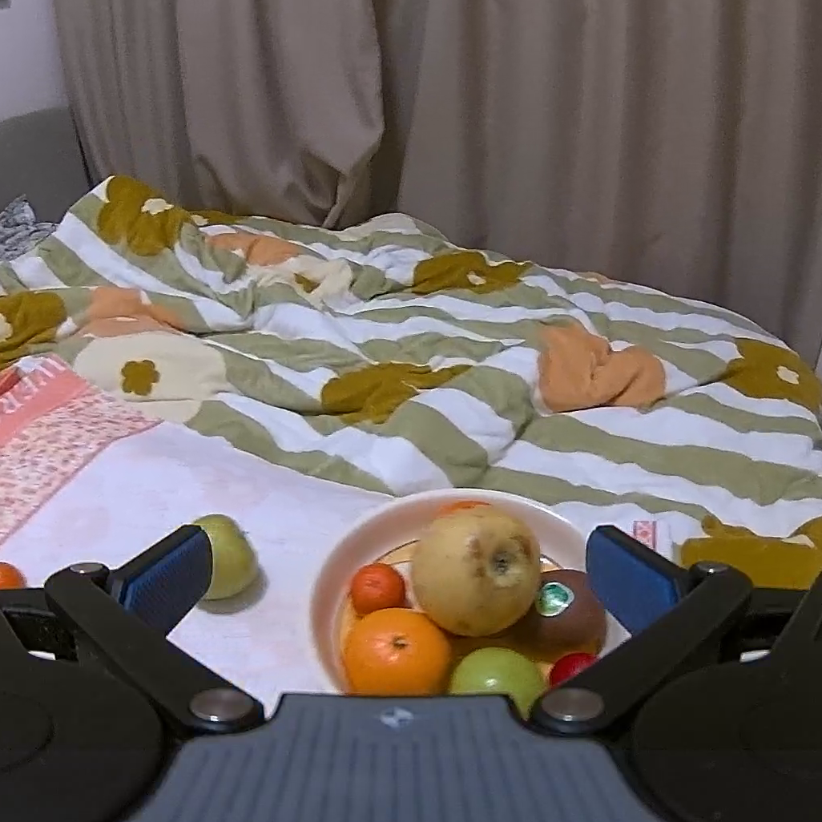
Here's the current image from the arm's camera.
Approaching the brown kiwi at (571, 611) to sweep it apart from the big orange at (396, 651): come at it from the right or left, in camera terms?
=> Left.
If a zoomed-in crop is centered on the brown kiwi at (571, 611) and I want it on the small mandarin at (376, 589) instead, which way do I slide the crop, left or right?
=> Left.
